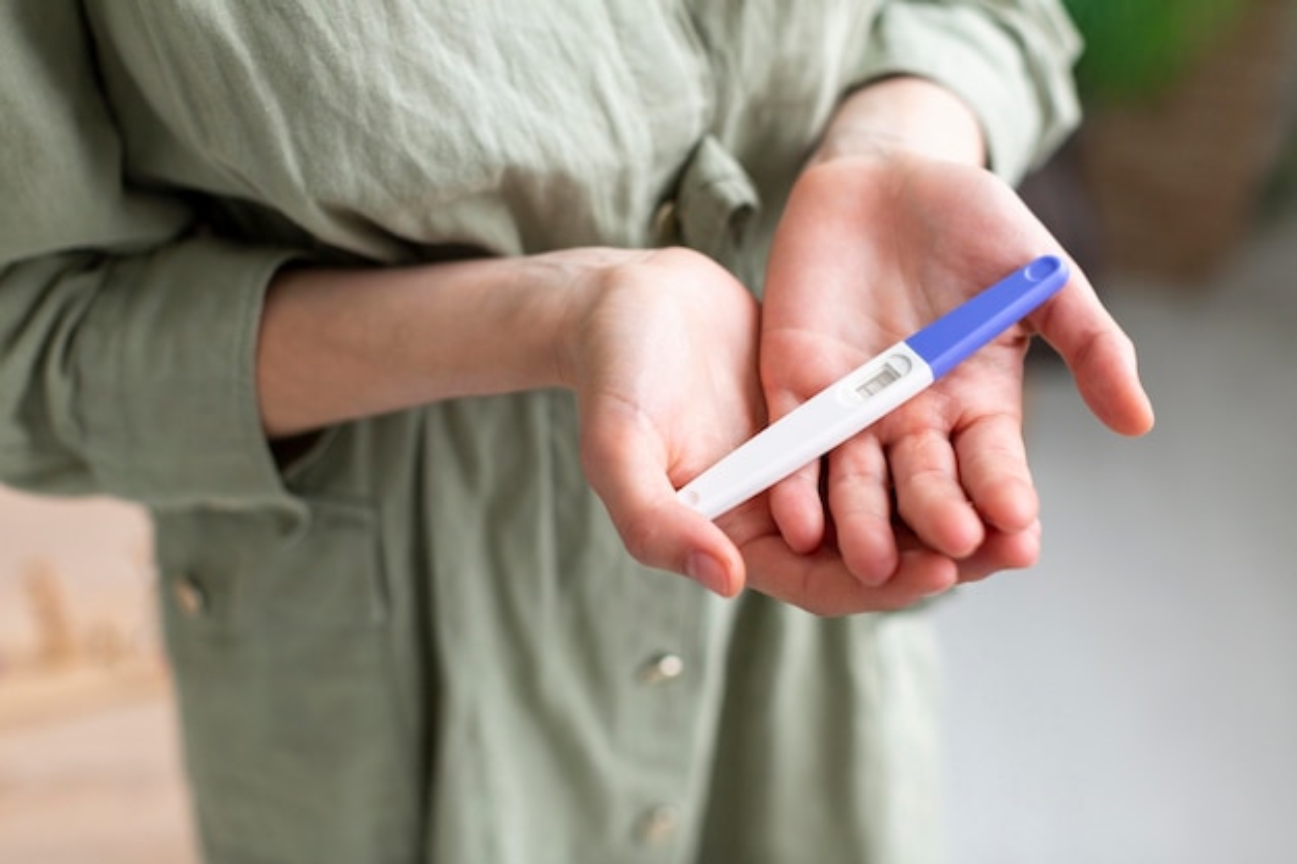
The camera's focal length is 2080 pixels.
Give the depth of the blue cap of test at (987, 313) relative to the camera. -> It's 641 mm away.
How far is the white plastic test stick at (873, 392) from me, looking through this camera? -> About 634 mm from the camera.
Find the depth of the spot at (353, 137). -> 615 mm or so.
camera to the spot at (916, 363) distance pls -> About 635 mm.
